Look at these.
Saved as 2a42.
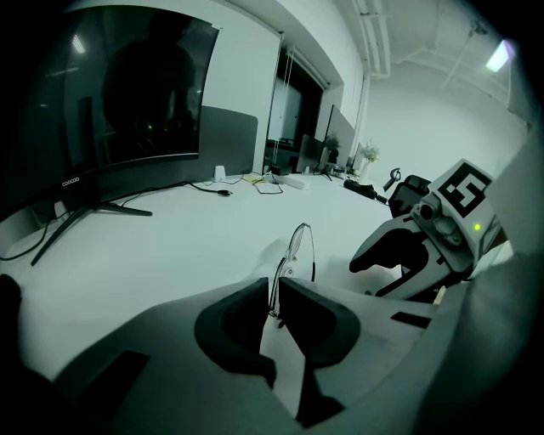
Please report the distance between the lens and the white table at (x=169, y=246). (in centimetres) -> 17.0cm.
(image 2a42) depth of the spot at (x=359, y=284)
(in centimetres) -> 16.5cm.
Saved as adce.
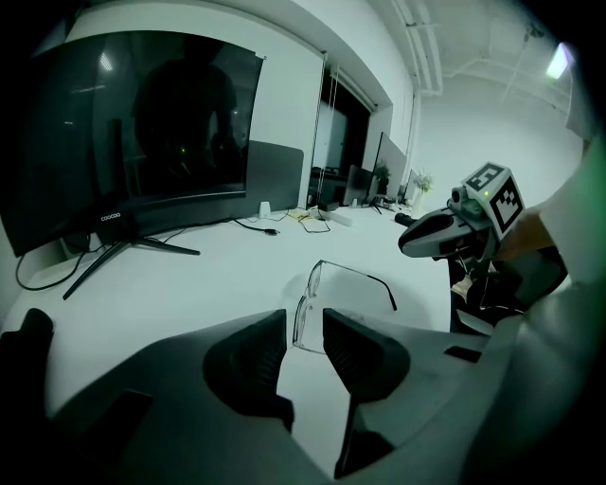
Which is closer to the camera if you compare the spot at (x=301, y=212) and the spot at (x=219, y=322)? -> The spot at (x=219, y=322).
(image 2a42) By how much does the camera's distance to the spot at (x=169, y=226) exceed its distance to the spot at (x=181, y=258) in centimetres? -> 4.8cm.
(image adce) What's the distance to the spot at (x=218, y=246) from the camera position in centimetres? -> 31.6cm.
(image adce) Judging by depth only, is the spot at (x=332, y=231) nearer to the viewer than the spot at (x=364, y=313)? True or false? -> False.
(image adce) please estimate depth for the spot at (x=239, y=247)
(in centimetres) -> 32.4cm.
